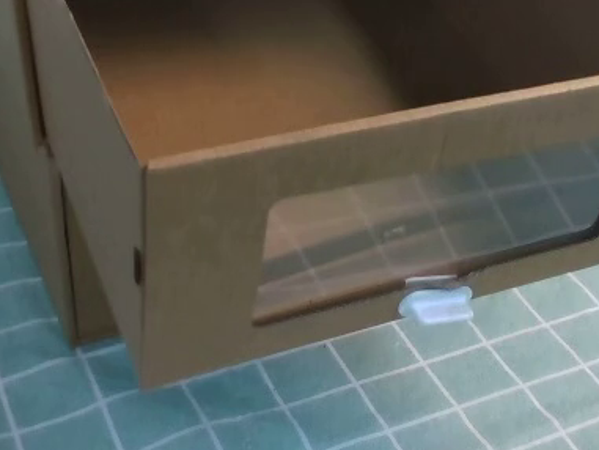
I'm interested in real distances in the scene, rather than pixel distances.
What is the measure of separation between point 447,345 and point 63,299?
0.706 feet

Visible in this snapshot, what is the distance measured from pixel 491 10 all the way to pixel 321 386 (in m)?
0.24

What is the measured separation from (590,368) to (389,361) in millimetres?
116

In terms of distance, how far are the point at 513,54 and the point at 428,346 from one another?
17.6 cm

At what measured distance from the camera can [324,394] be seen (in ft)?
1.71

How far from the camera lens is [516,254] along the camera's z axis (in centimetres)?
45.4

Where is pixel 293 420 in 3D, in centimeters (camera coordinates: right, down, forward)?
(-0.3, 10.3, 50.5)

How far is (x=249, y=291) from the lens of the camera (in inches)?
14.85

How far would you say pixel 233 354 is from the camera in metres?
0.40

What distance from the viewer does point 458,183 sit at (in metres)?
0.42

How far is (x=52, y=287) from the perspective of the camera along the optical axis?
53.9 centimetres

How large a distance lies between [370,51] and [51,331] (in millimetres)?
244

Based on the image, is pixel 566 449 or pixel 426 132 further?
pixel 566 449

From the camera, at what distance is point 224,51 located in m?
0.55

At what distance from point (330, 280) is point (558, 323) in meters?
0.21

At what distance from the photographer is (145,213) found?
0.33 metres

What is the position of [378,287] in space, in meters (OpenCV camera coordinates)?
(0.035, 0.028, 0.429)

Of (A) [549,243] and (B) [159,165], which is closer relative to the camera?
(B) [159,165]

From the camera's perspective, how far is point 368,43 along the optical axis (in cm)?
56.7

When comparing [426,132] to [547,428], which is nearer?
[426,132]

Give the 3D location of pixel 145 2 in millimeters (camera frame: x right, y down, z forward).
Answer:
(-91, -132, 571)
